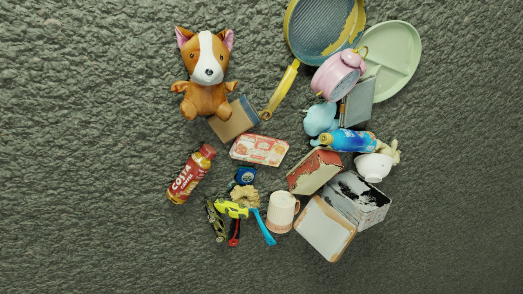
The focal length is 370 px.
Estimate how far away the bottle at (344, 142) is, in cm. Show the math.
Endpoints: (318, 138), (376, 142)
True size ≈ 16.2 cm
Size in the image = √((376 - 318)² + (142 - 138)²) = 58 px
Distance from the camera = focal length · true size / size in the image = 370 · 16.2 / 58 = 103.3 cm
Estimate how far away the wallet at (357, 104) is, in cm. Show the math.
Endpoints: (375, 75), (340, 127)
True size ≈ 16.3 cm
Size in the image = √((375 - 340)² + (127 - 75)²) = 63 px
Distance from the camera = focal length · true size / size in the image = 370 · 16.3 / 63 = 95.7 cm
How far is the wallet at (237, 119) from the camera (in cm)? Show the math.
Endpoints: (215, 132), (254, 107)
True size ≈ 11.6 cm
Size in the image = √((254 - 215)² + (132 - 107)²) = 46 px
Distance from the camera = focal length · true size / size in the image = 370 · 11.6 / 46 = 93.3 cm
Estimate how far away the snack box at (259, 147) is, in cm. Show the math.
Endpoints: (232, 143), (285, 154)
True size ≈ 14.5 cm
Size in the image = √((285 - 232)² + (154 - 143)²) = 54 px
Distance from the camera = focal length · true size / size in the image = 370 · 14.5 / 54 = 99.4 cm
